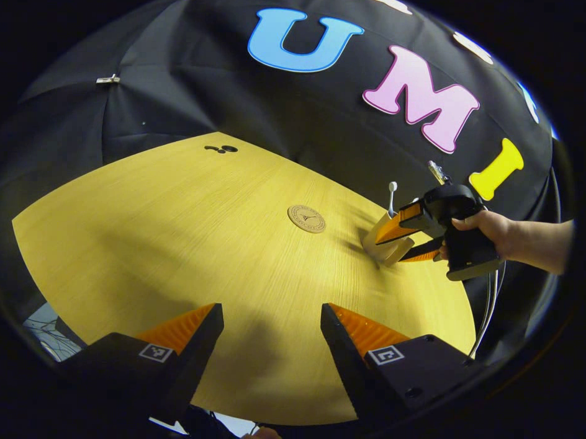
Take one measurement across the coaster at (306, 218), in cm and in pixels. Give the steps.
Physical size ~ 9.6 cm
Opposite edges: (287, 209), (325, 228)
Size in pixels = sqrt((325 - 287)**2 + (228 - 209)**2) = 42 px
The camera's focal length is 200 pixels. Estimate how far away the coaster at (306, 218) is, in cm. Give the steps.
Distance from the camera = focal length * physical size / size in pixels = 200 * 9.6 / 42 = 45.7 cm
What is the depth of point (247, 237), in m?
0.32
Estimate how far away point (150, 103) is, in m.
0.48
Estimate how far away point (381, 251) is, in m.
0.39
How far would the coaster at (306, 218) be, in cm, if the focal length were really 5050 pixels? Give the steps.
Distance from the camera = focal length * physical size / size in pixels = 5050 * 9.6 / 42 = 1154.3 cm
